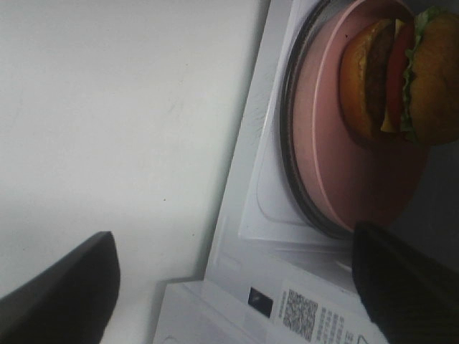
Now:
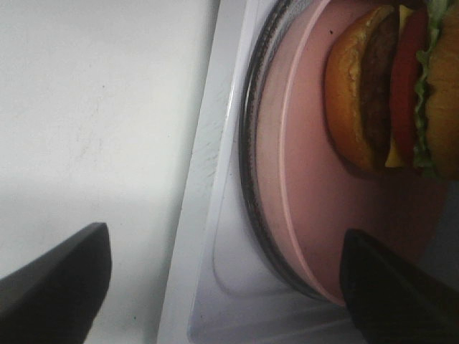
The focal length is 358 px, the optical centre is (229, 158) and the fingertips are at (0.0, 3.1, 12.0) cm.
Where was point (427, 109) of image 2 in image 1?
[410, 89]
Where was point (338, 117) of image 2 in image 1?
[348, 96]
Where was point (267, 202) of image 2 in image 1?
[300, 147]
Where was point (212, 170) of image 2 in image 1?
[260, 126]
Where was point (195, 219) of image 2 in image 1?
[246, 160]
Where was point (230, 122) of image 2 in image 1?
[275, 93]
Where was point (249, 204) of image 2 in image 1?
[285, 154]
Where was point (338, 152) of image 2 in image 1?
[346, 123]
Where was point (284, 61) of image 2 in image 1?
[317, 51]
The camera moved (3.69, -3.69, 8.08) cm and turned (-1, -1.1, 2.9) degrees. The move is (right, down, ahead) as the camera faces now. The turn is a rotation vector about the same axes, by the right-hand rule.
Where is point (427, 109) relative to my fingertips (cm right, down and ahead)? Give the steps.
Same point in image 1: (410, 89)
Lens distortion: small
With the camera's turn undone = (410, 89) rotated by (1, 1.1, -2.9) degrees = (415, 72)
Parallax in y = 72 − 109 = -37 px
Pixels from centre = 72 − 158 = -86 px
Depth = (focal length × move down − pixels from centre × move ahead) ÷ parallax = (358 × (-3.69) − (-86) × 8.08) ÷ (-37) = (-1321.02 − (-694.88)) ÷ (-37) = -626.14 ÷ (-37) = 16.9 cm
Right of the camera = (x − centre x) × depth ÷ focal length = (427 − 229) × 16.9 ÷ 358 = 9.3 cm
Down from the camera = (y − centre y) × depth ÷ focal length = (109 − 158) × 16.9 ÷ 358 = -2.3 cm
Offset = (right, down, depth) − fingertips = (9.3, -2.3, 16.9) − (0.0, 3.1, 12.0) = (9.3, -5.4, 4.9) cm
Between the fingers? no
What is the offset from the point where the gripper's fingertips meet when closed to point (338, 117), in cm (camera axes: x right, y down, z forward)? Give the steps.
Same point in image 1: (348, 96)
Lens distortion: small
With the camera's turn undone = (348, 96) rotated by (1, 1.1, -2.9) degrees = (353, 83)
Parallax in y = 83 − 117 = -34 px
Pixels from centre = 83 − 158 = -75 px
Depth = (focal length × move down − pixels from centre × move ahead) ÷ parallax = (358 × (-3.69) − (-75) × 8.08) ÷ (-34) = (-1321.02 − (-606)) ÷ (-34) = -715.02 ÷ (-34) = 21.0 cm
Right of the camera = (x − centre x) × depth ÷ focal length = (338 − 229) × 21.0 ÷ 358 = 6.4 cm
Down from the camera = (y − centre y) × depth ÷ focal length = (117 − 158) × 21.0 ÷ 358 = -2.4 cm
Offset = (right, down, depth) − fingertips = (6.4, -2.4, 21.0) − (0.0, 3.1, 12.0) = (6.4, -5.5, 9.0) cm
Between the fingers? no
